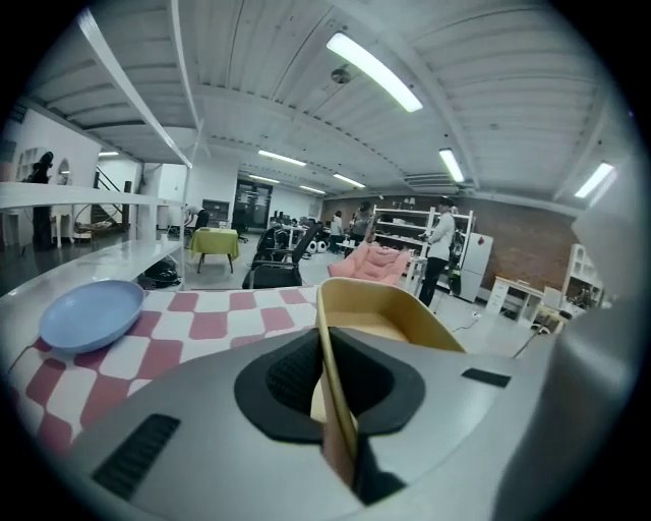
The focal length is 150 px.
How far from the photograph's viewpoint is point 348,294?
15.1 cm

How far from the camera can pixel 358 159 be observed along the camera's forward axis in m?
3.68

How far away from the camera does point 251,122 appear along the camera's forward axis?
2.43 m

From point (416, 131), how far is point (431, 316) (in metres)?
3.31

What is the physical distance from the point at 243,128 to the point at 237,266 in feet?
10.11

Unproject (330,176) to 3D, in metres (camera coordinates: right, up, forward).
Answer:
(0.254, 2.832, 5.106)

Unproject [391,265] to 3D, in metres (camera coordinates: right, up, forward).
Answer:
(0.769, -0.101, 1.651)

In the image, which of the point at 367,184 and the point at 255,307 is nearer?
the point at 255,307

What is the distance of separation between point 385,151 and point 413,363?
13.391 feet

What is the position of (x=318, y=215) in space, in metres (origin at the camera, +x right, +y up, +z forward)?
(-0.166, 1.676, 6.158)

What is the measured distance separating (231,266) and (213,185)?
132.74 inches

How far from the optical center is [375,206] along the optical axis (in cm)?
525.5

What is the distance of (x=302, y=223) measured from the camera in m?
5.77

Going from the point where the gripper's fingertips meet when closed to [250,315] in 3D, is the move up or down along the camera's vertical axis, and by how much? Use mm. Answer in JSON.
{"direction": "down", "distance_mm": 81}

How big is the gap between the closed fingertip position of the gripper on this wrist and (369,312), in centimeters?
6.6

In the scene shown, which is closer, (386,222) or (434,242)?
(434,242)

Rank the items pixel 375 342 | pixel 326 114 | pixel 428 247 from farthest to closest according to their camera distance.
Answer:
pixel 428 247, pixel 326 114, pixel 375 342

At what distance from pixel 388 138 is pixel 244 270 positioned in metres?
3.80

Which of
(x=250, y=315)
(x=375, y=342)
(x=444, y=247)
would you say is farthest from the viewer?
(x=444, y=247)

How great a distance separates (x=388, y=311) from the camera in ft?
0.52

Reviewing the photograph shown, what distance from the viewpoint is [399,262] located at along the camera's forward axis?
5.179 feet

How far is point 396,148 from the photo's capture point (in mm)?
2742

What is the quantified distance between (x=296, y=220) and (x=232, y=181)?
2647mm

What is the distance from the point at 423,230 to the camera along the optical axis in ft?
13.08

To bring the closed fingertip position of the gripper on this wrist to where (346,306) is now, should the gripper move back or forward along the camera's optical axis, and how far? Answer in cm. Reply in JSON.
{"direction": "forward", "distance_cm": 4.4}

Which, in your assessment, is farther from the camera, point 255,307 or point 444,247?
point 444,247

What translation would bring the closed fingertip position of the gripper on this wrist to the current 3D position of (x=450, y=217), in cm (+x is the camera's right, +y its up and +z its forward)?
(160.1, 54.7, 148.3)
